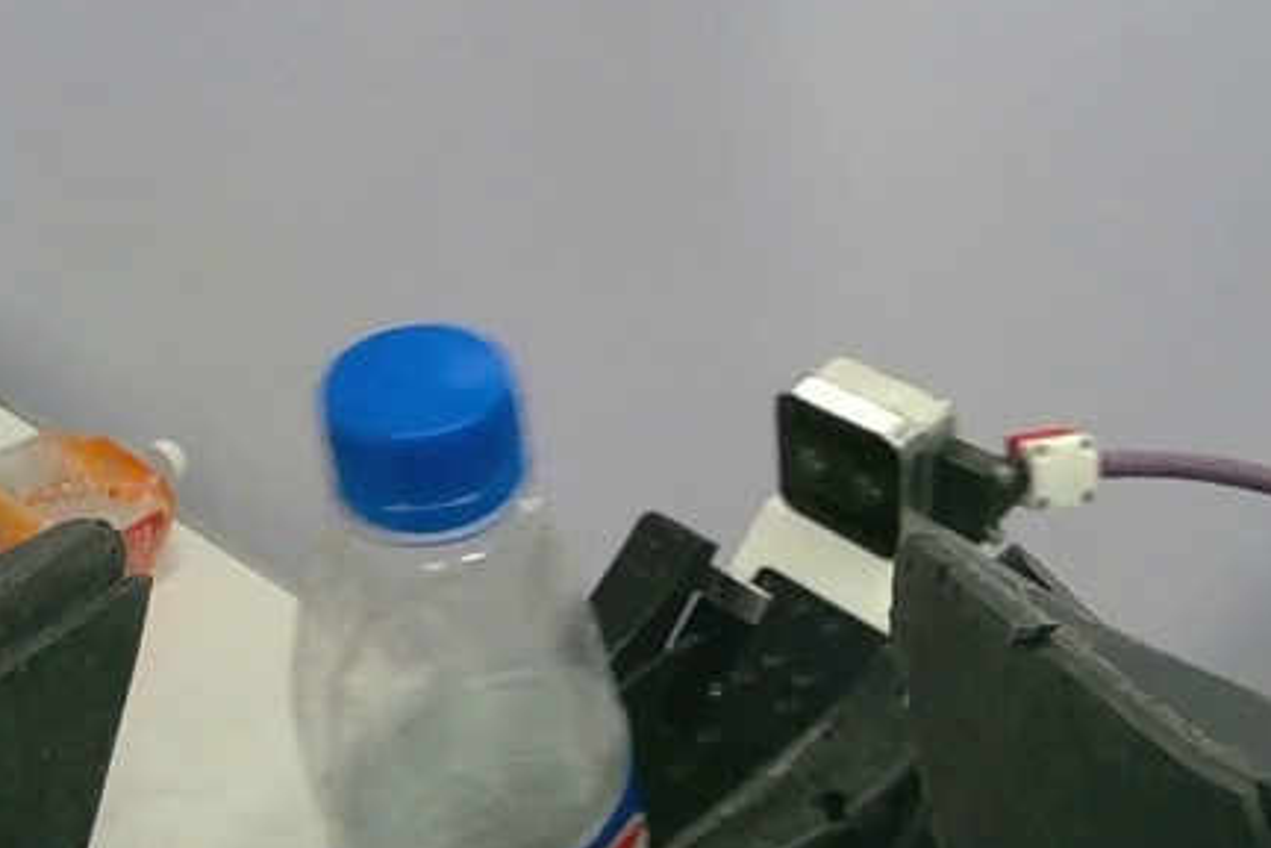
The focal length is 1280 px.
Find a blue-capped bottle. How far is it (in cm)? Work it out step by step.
Location: (466, 743)
Endpoints: (311, 775), (612, 682)
Apparent size = √((612 − 311)² + (775 − 682)²) = 315 px
Physical size ≈ 5.4 cm
Distance from the camera = focal length × physical size ÷ apparent size = 1280 × 5.4 ÷ 315 = 21.9 cm
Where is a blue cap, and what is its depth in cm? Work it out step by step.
Location: (422, 419)
Endpoints: (406, 329), (441, 532)
Apparent size = √((441 − 406)² + (532 − 329)²) = 206 px
Physical size ≈ 3.3 cm
Distance from the camera = focal length × physical size ÷ apparent size = 1280 × 3.3 ÷ 206 = 20.5 cm
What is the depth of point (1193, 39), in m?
0.66
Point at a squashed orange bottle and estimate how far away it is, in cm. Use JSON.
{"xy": [57, 478], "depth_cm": 76.5}
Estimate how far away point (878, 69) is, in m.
0.71
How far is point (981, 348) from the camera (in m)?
0.74
